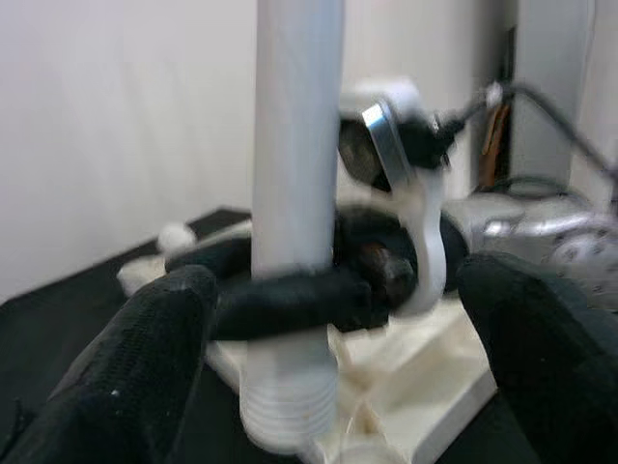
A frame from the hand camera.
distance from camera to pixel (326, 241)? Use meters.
~0.169m
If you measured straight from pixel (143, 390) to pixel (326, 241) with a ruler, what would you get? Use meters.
~0.114m
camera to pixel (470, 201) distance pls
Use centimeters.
~22.9cm
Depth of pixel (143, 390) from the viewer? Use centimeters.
~6.3cm
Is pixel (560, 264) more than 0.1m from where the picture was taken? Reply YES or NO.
YES
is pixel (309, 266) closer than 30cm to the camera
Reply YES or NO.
YES
